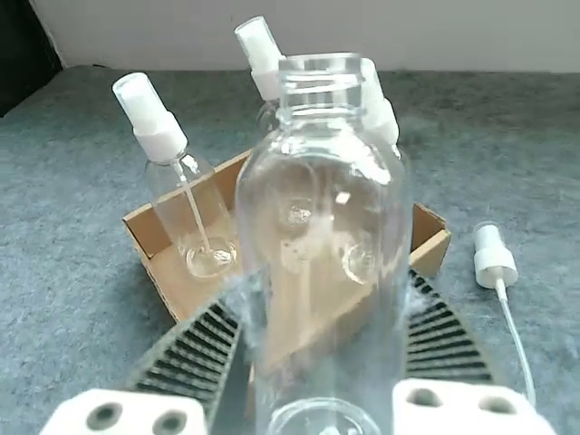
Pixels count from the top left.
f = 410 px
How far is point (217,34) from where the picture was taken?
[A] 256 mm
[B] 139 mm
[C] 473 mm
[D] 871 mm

C

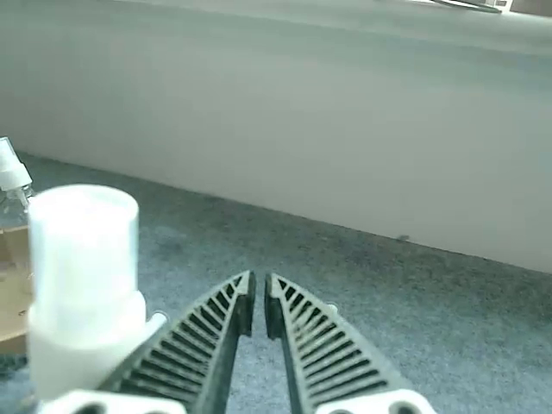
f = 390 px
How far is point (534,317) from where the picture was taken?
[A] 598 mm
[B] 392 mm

B

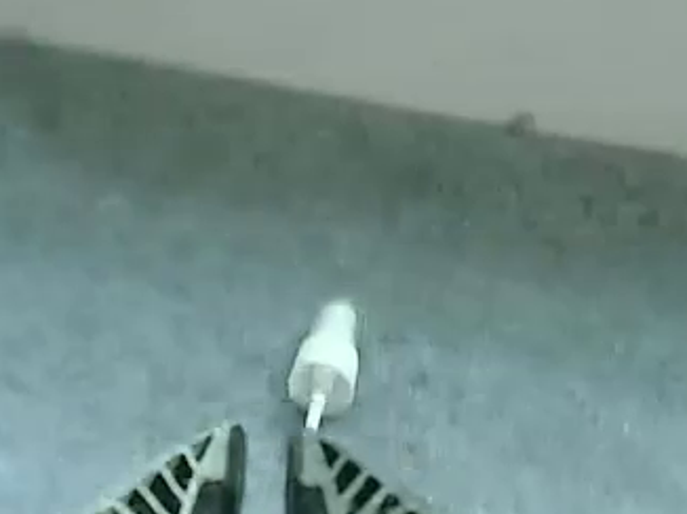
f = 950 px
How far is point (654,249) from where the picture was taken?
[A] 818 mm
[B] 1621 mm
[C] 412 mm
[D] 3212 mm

C

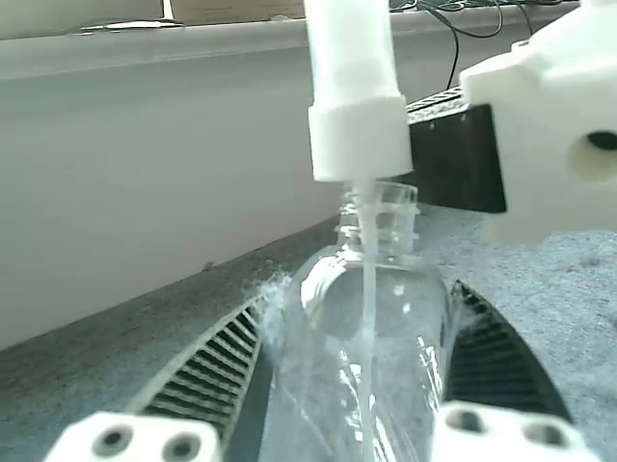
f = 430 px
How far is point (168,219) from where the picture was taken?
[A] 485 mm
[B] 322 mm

A

